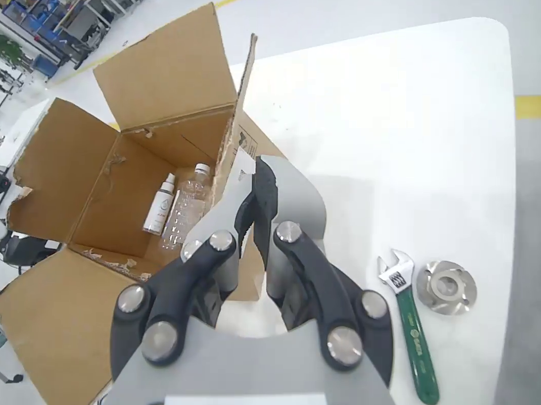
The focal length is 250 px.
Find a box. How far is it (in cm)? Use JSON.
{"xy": [93, 160], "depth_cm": 44.2}
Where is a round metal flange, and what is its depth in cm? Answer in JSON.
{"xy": [447, 286], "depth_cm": 24.2}
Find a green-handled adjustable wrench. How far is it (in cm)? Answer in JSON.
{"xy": [408, 323], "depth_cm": 25.3}
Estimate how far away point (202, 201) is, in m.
0.465
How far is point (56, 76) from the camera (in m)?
5.322
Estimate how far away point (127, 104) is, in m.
0.436
